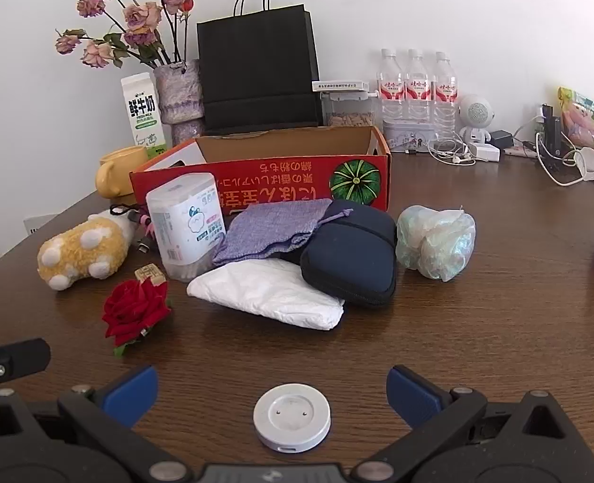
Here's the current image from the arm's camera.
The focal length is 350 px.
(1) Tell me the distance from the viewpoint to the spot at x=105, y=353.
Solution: approximately 22.6 centimetres
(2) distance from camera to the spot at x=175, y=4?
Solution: approximately 57.9 centimetres
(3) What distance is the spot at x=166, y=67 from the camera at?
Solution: approximately 69.9 centimetres
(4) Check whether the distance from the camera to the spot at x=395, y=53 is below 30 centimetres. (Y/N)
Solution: N
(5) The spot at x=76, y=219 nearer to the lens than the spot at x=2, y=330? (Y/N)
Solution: N
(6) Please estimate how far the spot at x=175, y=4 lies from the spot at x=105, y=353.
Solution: approximately 68.5 centimetres
